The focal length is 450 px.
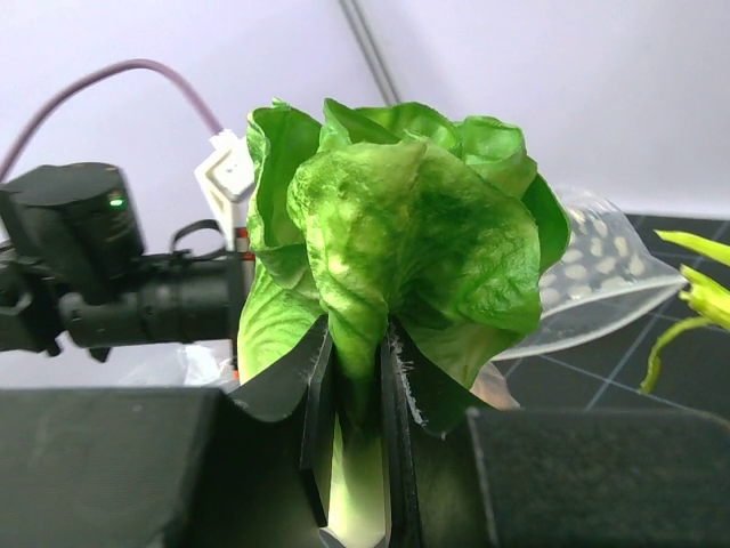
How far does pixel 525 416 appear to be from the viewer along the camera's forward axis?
0.03 m

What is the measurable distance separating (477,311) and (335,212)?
47 millimetres

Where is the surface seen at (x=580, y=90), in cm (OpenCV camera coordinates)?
(30.7, -26.3, 63.8)

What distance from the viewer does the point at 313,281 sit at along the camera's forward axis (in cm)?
12.9

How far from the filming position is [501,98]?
29.60 inches

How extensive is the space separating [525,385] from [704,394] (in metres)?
0.17

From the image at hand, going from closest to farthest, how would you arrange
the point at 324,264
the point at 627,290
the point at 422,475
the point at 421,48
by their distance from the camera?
the point at 422,475 → the point at 324,264 → the point at 627,290 → the point at 421,48

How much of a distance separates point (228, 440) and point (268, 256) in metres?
0.09

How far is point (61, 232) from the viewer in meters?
0.24

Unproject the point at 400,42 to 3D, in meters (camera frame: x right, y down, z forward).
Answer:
(0.065, -0.439, 0.845)

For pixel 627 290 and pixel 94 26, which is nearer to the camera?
pixel 627 290

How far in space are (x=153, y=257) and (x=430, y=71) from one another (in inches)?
27.77

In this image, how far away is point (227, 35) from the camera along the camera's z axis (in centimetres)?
74.7

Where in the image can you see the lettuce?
(411, 246)

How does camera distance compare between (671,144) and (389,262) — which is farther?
(671,144)

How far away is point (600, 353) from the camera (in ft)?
1.66

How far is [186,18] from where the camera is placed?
27.82 inches

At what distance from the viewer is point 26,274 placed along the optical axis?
27.3 centimetres
